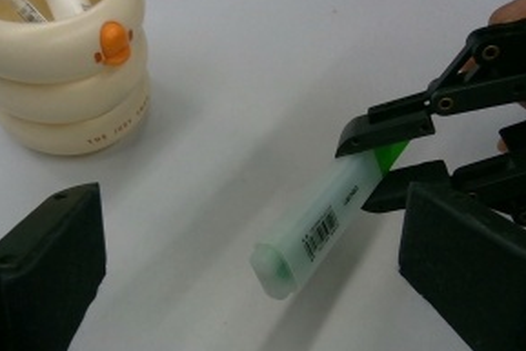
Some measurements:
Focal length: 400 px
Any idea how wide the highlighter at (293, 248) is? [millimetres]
23 millimetres
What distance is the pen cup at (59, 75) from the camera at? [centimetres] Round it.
19 centimetres
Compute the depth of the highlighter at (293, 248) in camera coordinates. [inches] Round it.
6 inches
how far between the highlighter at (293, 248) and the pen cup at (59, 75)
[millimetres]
140 millimetres
